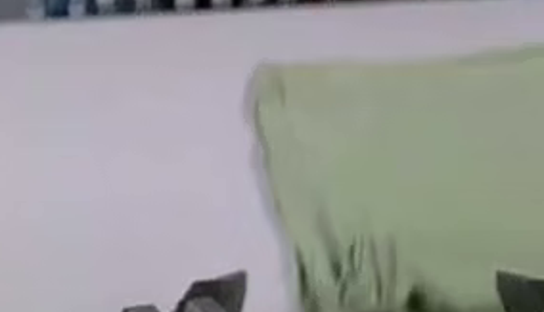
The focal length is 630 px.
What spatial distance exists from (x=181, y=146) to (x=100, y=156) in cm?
4.8

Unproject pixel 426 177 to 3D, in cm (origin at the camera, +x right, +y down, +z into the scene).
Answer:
(8.7, 1.2, 34.9)

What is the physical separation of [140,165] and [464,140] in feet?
0.637

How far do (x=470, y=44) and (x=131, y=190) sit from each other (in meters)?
0.284

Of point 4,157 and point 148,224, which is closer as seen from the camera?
point 148,224

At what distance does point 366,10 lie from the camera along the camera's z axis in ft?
1.824

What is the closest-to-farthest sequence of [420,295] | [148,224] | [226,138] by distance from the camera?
1. [420,295]
2. [148,224]
3. [226,138]

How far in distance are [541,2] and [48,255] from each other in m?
0.458

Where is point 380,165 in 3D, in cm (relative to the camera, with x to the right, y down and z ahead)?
(6.3, 0.5, 36.2)

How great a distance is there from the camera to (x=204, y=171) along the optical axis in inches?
14.60

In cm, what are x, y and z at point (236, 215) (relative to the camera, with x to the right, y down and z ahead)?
(-1.8, 3.1, 33.5)

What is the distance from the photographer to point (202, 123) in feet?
1.366

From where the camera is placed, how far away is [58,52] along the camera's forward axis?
0.525 m

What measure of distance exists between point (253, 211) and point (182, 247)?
0.138 ft

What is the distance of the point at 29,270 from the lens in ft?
1.033

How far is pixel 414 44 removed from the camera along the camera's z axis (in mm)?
489

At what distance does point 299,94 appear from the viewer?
0.437 meters

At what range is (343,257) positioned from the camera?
303 millimetres

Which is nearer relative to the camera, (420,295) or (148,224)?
(420,295)

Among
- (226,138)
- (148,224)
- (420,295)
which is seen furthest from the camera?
(226,138)

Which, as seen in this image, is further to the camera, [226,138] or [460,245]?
[226,138]

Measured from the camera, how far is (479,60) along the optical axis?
18.07 inches

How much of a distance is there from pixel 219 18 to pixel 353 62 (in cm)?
14.9
